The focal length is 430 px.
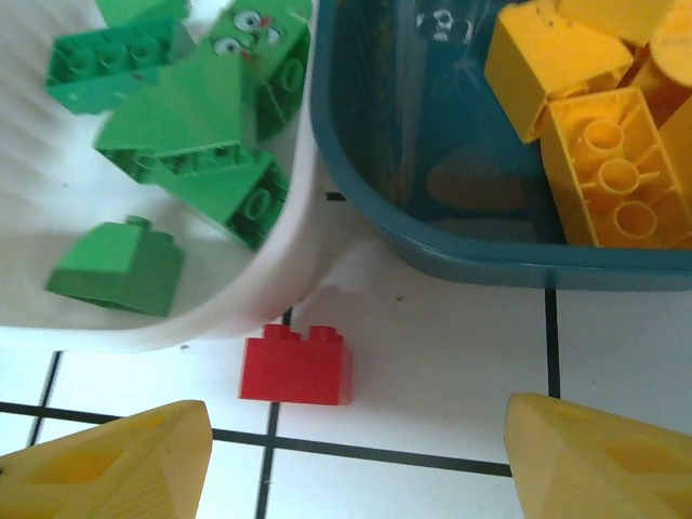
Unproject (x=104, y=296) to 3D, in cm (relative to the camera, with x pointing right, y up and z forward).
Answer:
(-8.5, -1.1, 14.9)

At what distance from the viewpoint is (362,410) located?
155mm

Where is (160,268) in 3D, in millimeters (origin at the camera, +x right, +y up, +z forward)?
(-73, -2, 167)

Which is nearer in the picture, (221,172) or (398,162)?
(221,172)

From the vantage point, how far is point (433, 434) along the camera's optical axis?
14.9 centimetres

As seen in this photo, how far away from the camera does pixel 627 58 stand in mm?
142

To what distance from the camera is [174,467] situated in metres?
0.076

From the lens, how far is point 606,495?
0.058 metres

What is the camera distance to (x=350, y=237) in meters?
0.176

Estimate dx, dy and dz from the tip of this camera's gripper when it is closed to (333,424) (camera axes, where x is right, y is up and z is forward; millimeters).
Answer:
(-6, -24, 63)

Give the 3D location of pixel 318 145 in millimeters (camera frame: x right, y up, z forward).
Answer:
(-7, 31, 111)

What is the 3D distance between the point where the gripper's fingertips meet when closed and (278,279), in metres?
0.051

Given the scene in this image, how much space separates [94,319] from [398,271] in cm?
13.0

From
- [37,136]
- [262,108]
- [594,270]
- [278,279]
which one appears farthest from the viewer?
[37,136]

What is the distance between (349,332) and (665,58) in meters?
0.143

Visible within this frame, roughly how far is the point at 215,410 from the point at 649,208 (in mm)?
168

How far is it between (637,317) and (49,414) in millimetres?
231

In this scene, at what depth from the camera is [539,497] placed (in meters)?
0.078

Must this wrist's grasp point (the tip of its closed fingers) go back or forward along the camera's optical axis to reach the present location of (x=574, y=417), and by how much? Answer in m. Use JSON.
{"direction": "back", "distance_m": 0.017}

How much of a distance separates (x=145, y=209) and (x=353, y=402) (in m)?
0.127

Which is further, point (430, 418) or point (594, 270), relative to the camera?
point (430, 418)

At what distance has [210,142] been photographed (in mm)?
141

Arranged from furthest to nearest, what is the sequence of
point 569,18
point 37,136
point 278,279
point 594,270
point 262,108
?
1. point 37,136
2. point 262,108
3. point 569,18
4. point 278,279
5. point 594,270

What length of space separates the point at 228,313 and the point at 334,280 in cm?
6.9

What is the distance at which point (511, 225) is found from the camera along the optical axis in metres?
0.163

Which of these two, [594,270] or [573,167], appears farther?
[573,167]

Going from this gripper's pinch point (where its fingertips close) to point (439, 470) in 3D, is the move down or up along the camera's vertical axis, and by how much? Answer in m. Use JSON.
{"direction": "down", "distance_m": 0.037}
